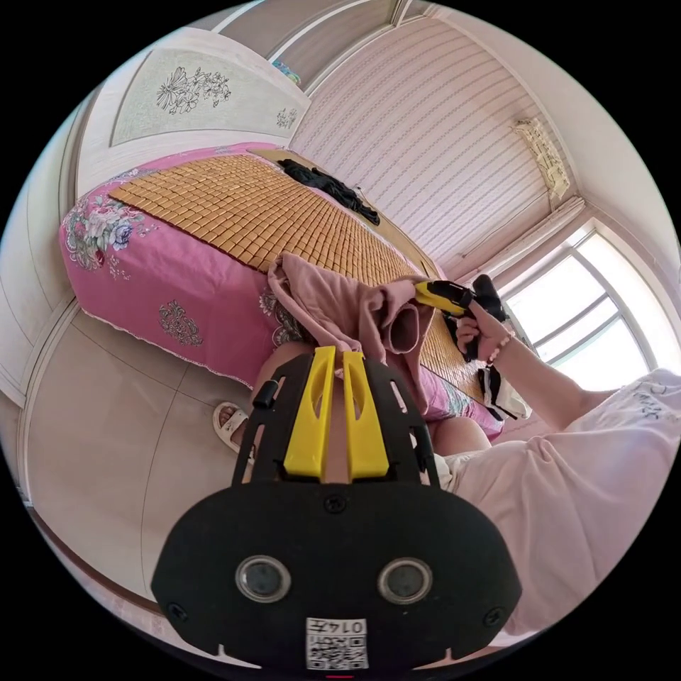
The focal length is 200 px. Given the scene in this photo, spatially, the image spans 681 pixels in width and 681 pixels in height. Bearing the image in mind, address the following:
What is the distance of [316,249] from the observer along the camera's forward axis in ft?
1.701

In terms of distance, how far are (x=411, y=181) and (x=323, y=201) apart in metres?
1.291

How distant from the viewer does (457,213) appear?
161.7 centimetres

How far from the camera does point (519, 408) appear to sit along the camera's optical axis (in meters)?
0.719

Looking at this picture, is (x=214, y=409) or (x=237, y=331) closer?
(x=237, y=331)

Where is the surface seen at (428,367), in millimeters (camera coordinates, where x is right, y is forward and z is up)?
(267, 595, -65)

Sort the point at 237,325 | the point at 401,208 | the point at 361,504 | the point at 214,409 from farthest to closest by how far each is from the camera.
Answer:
the point at 401,208, the point at 214,409, the point at 237,325, the point at 361,504

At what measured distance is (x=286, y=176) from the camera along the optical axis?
74.8 cm

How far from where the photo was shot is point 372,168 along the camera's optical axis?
4.551 ft

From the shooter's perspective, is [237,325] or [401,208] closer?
[237,325]

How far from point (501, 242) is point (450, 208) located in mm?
836

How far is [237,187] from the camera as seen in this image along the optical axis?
447mm

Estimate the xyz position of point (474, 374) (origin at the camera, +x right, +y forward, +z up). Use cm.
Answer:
(68.9, 92.1, -14.2)

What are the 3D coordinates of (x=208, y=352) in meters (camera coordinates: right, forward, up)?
(-0.285, 0.361, -0.010)

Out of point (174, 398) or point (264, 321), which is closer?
point (264, 321)

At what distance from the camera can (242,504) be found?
0.043m

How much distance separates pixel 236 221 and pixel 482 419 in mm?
1179

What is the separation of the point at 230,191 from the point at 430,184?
75.39 inches

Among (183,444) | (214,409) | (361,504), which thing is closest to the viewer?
(361,504)

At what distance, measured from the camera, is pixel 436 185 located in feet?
4.693

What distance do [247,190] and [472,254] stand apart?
244.0 centimetres

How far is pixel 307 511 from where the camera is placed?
43 millimetres

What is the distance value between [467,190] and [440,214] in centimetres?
40.6
